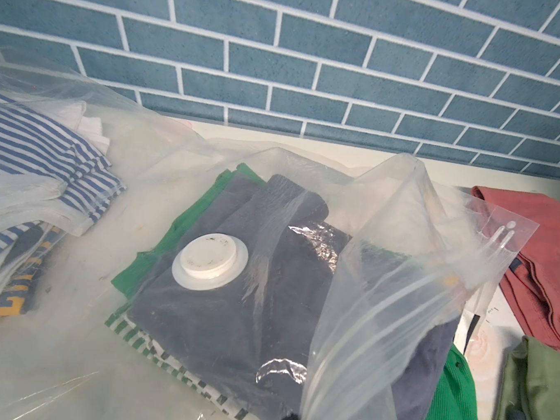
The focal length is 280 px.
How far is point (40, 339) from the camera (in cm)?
21.8
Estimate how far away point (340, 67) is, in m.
0.380
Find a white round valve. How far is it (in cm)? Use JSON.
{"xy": [212, 260], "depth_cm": 23.7}
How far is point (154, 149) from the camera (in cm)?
34.7
